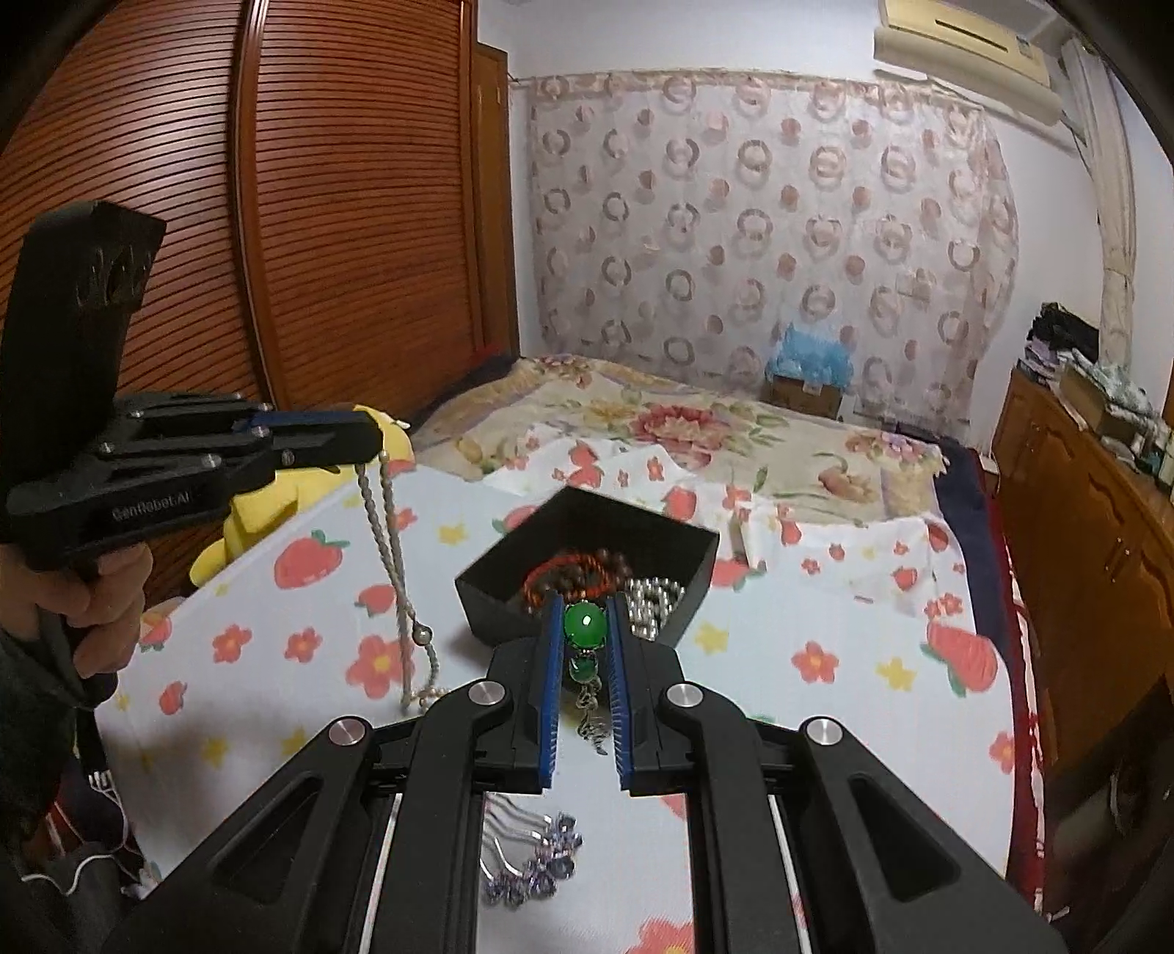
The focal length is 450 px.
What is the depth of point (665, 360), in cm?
212.6
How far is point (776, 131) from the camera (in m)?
1.302
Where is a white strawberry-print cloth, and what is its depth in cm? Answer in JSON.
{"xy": [283, 647], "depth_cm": 28.3}
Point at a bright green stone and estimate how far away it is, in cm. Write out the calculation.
Position in the image: (585, 624)
Endpoints: (585, 601), (585, 649)
Apparent size = 649 − 601 = 48 px
Real size ≈ 1.3 cm
Depth = focal length × real size ÷ apparent size = 450 × 1.3 ÷ 48 = 12.2 cm
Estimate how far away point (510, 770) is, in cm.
6.5
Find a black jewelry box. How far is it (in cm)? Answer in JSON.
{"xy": [585, 521], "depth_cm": 35.6}
